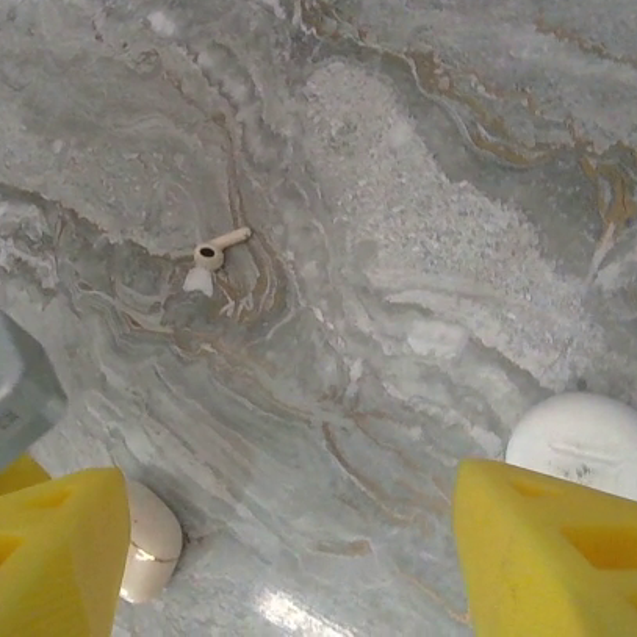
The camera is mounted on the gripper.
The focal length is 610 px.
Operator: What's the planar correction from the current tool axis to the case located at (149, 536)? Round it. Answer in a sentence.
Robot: The sideways and vertical offset from the gripper's axis to the case located at (149, 536) is 6 centimetres to the left and 16 centimetres down.
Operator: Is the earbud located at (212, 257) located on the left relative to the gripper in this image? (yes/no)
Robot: yes
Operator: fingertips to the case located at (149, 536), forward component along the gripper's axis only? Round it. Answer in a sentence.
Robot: For the fingertips to be even with the case located at (149, 536), the arm must advance 13 centimetres.
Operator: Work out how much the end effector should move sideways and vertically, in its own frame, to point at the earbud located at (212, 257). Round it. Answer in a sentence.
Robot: In the end effector's frame, pointing the fingers straight at the earbud located at (212, 257) calls for a shift of 4 centimetres to the left and 6 centimetres down.
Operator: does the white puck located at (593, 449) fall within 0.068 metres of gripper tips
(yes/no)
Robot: no
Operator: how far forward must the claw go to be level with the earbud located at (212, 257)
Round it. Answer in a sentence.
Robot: The along-axis distance from the fingertips to the earbud located at (212, 257) works out to 21 centimetres.
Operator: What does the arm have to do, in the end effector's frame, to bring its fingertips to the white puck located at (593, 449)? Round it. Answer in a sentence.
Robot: Using the gripper's own axes, the move from the fingertips to the white puck located at (593, 449) is 9 centimetres to the right, 6 centimetres down and 7 centimetres forward.
